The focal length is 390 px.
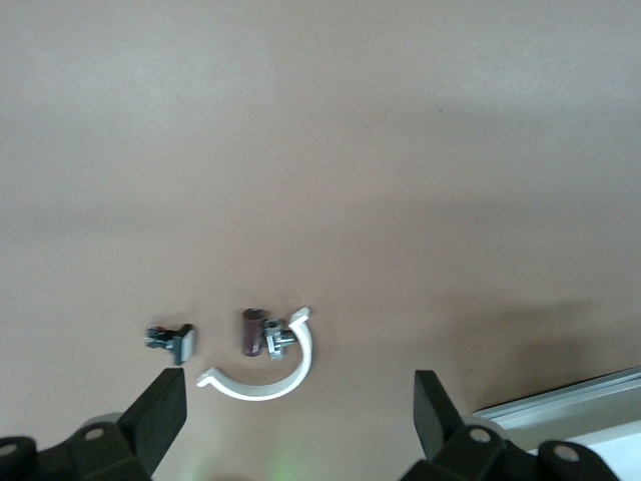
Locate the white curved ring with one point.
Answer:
(304,356)

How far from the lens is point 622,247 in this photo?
0.51 m

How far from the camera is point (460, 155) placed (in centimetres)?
46.8

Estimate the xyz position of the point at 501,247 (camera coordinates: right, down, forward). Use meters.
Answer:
(0.235, 0.003, 0.512)

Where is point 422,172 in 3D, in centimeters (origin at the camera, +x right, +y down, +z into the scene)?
(12.1, -8.8, 47.5)

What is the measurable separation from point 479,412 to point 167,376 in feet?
1.95

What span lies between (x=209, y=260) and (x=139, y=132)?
176mm

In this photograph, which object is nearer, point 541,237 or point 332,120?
point 332,120

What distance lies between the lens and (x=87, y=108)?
0.45 meters

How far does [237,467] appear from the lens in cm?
65.2

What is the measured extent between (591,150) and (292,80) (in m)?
0.37

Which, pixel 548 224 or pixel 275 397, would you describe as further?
pixel 275 397

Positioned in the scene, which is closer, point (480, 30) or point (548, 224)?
point (480, 30)

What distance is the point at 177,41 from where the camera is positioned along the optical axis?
1.380 ft

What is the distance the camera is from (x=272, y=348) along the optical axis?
0.54 m

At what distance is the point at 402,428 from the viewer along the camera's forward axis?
62.4cm

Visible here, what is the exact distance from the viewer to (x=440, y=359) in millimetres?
576

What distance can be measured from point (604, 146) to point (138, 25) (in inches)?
21.83
